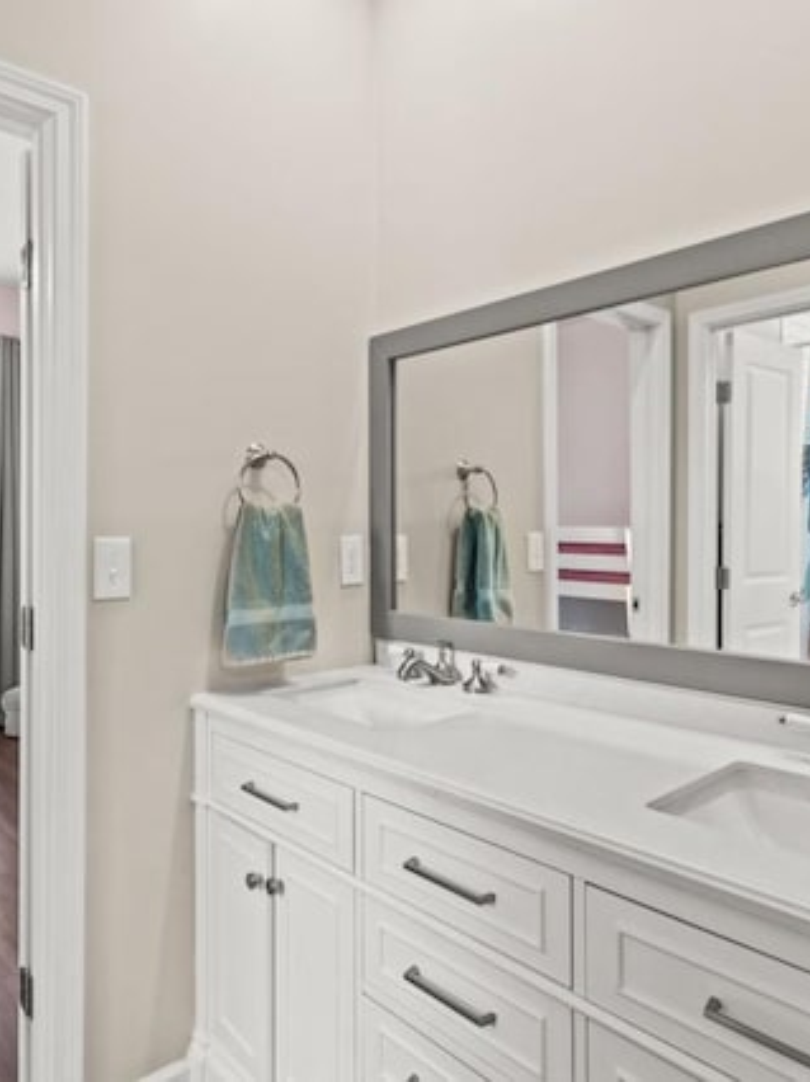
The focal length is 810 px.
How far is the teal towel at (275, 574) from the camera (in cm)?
179.8
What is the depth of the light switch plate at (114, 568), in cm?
163.1
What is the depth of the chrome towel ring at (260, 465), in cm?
184.3
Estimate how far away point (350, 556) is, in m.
2.041
